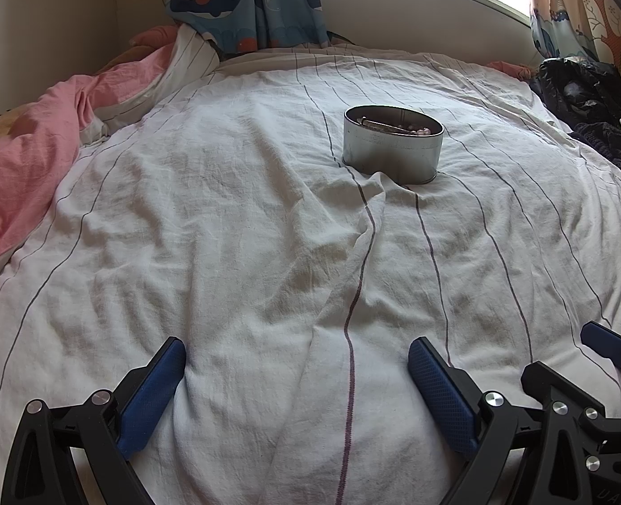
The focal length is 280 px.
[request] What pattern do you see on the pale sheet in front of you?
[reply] The sheet has thin, dark, widely spaced stripes running along it.
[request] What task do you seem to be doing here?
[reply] Probably reaching for an object on a bed
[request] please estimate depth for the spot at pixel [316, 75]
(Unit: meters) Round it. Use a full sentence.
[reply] The spot at pixel [316, 75] sits 0.58 metres from the camera.
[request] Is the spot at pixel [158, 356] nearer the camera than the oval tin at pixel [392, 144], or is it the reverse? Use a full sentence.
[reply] In the depth comparison of the spot at pixel [158, 356] and the oval tin at pixel [392, 144], the closer one is the spot at pixel [158, 356].
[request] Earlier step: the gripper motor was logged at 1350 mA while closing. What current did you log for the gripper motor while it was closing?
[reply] 1350 mA
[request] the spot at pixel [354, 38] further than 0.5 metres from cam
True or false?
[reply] True.
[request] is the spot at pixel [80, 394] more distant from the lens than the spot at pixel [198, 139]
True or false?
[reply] False.
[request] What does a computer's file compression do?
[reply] It encodes data more efficiently so that a file takes up less storage space.
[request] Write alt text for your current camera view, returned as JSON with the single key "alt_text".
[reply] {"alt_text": "Robot gripper fingers with blue pads over a rumpled bed sheet, with a round metal tin resting on it"}
